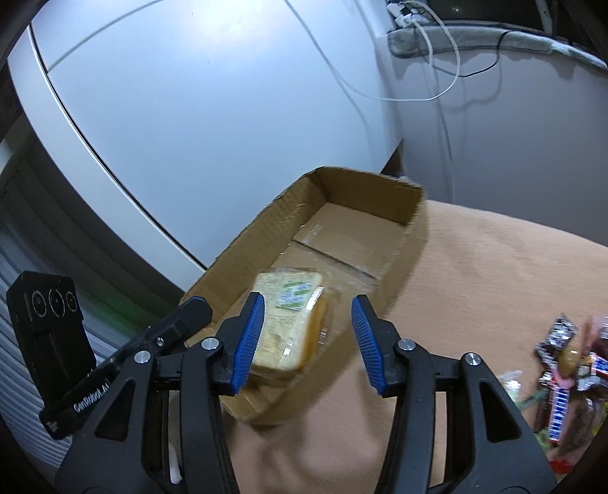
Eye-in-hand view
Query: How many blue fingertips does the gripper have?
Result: The gripper has two blue fingertips.
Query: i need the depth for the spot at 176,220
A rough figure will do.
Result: Around 245 mm.
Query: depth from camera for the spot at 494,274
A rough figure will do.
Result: Somewhere near 171 mm.
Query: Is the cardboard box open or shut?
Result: The cardboard box is open.
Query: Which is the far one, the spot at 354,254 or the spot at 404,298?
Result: That's the spot at 354,254.
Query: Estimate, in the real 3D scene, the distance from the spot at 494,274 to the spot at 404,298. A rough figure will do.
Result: 97 mm or so.
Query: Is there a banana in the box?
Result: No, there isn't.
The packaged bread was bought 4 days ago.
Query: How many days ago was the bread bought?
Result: 4 days ago.
